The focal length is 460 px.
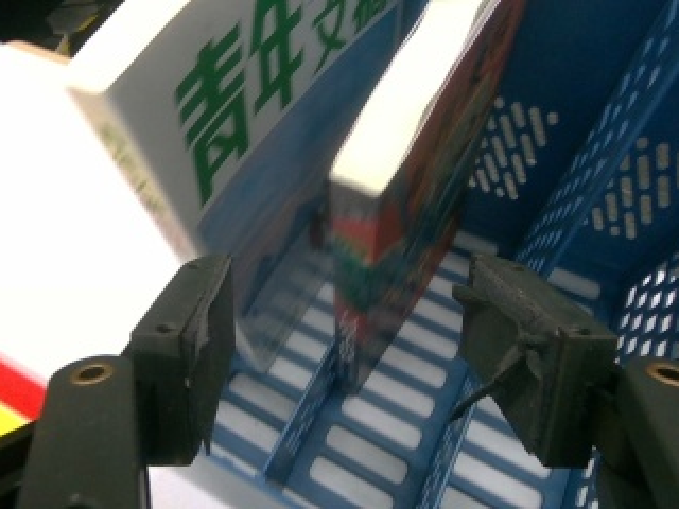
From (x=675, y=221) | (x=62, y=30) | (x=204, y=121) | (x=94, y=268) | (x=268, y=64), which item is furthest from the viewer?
(x=62, y=30)

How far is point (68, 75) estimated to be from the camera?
12.0 cm

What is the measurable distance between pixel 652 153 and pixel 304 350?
25.6 centimetres

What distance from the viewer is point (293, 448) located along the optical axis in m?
0.285

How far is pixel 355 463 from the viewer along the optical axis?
0.311m

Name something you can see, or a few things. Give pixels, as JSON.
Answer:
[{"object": "upright book", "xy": [419, 158]}]

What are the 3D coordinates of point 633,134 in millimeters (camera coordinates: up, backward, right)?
(41, -164, 100)

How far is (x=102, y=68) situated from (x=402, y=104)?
8.5 cm

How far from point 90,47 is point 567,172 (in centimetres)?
25.7

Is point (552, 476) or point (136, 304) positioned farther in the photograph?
point (136, 304)

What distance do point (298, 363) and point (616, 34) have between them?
0.904 feet

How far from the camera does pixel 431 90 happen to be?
0.142 metres

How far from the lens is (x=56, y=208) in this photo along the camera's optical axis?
1.378ft

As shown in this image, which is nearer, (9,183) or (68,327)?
(68,327)

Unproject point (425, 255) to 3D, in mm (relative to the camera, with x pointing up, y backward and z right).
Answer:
(-1, -283, 51)

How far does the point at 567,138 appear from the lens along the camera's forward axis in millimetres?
291

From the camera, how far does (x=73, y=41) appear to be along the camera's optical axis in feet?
5.141

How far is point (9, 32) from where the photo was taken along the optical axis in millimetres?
1406
